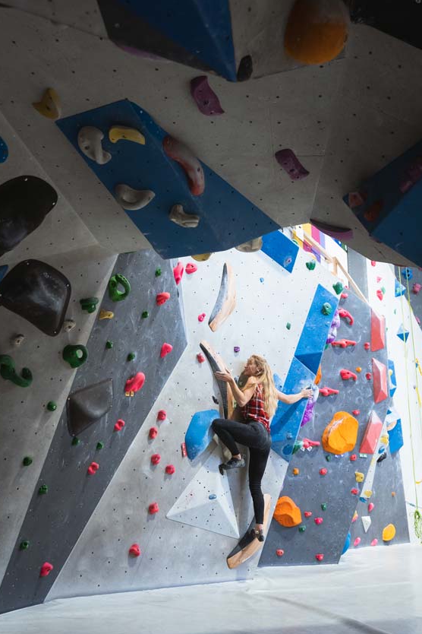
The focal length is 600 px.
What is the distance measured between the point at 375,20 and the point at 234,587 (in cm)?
328

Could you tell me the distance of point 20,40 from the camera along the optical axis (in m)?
1.56

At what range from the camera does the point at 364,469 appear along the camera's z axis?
5474mm

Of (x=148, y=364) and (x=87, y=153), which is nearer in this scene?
(x=87, y=153)

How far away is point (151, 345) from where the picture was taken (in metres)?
3.29

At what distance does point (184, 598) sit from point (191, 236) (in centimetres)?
195

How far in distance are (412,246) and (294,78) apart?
0.78m

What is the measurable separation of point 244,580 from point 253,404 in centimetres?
120

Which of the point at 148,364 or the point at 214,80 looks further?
the point at 148,364

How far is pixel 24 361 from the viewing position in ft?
8.37

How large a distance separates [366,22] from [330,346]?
12.9ft

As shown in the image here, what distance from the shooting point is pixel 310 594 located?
3.37 m

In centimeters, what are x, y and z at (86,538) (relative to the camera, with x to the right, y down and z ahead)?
(-63, 112, 304)

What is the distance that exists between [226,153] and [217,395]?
7.15 feet

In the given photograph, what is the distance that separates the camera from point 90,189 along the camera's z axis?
2.27 metres

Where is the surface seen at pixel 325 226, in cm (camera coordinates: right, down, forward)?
(47, -37, 246)

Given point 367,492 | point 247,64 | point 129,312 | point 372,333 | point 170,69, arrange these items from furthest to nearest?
point 367,492
point 372,333
point 129,312
point 170,69
point 247,64

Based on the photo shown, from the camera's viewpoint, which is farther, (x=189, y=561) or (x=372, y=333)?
(x=372, y=333)

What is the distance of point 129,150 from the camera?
198 cm

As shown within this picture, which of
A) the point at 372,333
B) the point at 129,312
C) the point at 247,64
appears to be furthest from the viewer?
the point at 372,333

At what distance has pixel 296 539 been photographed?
194 inches

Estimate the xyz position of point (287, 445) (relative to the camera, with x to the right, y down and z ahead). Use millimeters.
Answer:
(577, 967, 4546)

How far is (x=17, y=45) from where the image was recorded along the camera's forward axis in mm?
1581
